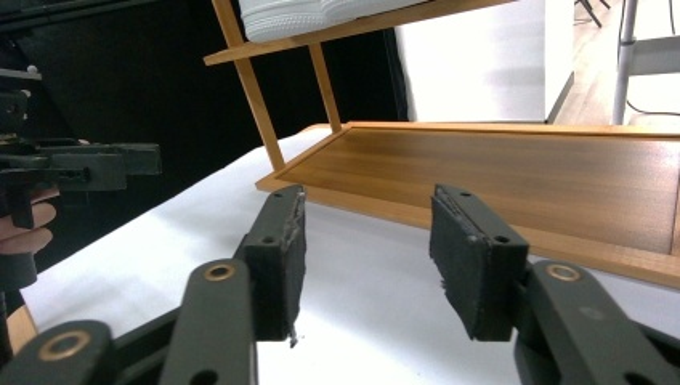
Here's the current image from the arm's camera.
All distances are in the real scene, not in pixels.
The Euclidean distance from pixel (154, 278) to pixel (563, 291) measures 16.1 in.
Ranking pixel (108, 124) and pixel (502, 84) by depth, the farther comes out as pixel (502, 84).
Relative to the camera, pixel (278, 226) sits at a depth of 3.1 in.
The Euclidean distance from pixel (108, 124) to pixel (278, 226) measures 51.1 in.
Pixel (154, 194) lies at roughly 48.9 in from the camera.
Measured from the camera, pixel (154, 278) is 15.0 in away.
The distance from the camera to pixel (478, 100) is 71.3 in.
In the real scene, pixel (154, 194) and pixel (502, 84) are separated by 64.3 in, point to point.
